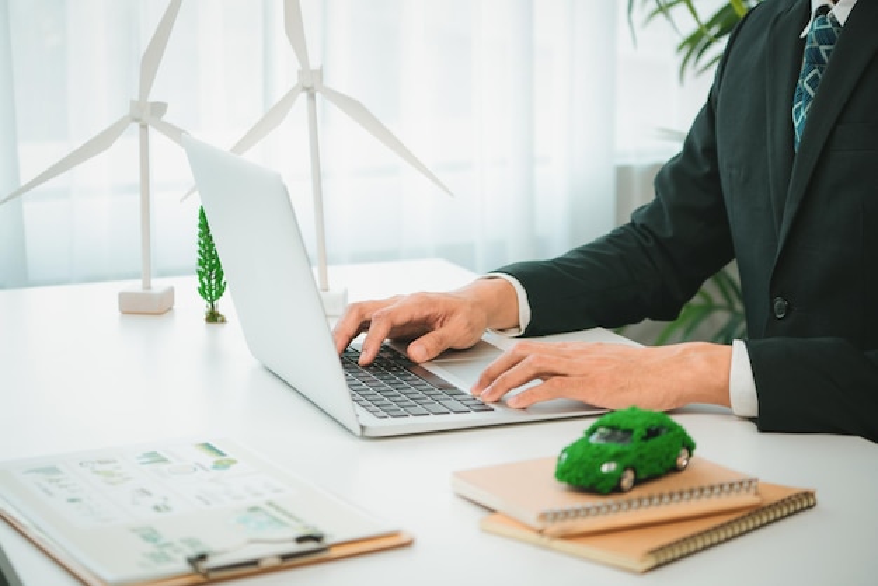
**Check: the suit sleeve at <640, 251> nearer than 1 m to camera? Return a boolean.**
False

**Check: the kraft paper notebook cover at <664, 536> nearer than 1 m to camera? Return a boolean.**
False

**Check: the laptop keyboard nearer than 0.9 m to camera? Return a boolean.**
False

